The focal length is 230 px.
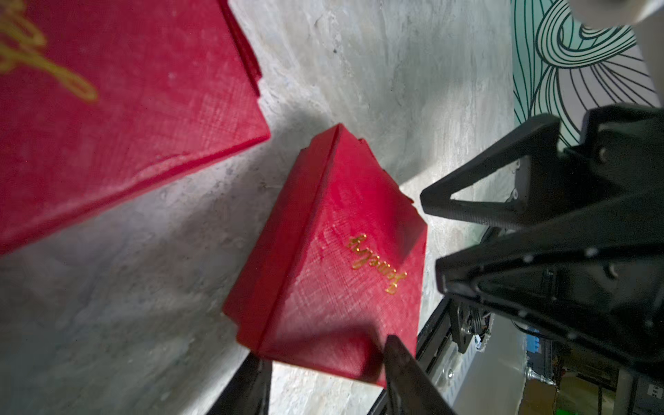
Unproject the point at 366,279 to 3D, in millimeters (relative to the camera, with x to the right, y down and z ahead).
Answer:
(17, 28, 102)

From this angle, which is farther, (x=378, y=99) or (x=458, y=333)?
(x=458, y=333)

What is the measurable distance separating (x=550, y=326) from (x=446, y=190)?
86 millimetres

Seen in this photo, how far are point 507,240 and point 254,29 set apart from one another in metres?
0.139

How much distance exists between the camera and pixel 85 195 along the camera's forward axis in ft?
0.161

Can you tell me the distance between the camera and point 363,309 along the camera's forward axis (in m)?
0.099

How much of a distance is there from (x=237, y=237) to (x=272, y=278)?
3.1 cm

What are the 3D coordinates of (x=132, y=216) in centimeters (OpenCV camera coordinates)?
(-6.7, 0.1, 8.0)

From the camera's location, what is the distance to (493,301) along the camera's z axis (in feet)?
0.340

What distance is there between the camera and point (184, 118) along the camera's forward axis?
0.061 m

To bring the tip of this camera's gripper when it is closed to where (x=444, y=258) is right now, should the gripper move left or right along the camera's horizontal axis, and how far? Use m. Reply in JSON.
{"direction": "right", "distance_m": 0.055}

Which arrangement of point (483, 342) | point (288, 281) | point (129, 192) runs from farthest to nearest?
1. point (483, 342)
2. point (288, 281)
3. point (129, 192)

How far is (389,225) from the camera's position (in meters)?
0.119

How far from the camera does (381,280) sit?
10.9 centimetres

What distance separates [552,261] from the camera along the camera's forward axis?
0.086 meters

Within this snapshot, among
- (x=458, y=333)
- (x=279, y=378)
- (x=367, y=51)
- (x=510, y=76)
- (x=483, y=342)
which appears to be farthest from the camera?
(x=510, y=76)

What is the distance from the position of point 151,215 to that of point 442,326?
0.892ft

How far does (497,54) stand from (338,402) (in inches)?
17.85

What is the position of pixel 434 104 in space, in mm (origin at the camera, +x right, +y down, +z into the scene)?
(103, -96, 223)

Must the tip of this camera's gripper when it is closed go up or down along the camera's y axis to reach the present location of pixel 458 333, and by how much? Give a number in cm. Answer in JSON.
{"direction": "down", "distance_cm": 7.5}

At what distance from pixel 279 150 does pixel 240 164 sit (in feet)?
0.071

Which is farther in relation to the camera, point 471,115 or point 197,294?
point 471,115

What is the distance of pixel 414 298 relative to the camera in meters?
0.126

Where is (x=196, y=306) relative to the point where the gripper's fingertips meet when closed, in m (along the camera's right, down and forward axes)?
(-0.054, -0.014, 0.000)

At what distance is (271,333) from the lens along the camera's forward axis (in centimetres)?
7.3

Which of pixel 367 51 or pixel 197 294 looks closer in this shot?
pixel 197 294

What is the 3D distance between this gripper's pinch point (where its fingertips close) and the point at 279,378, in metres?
0.049
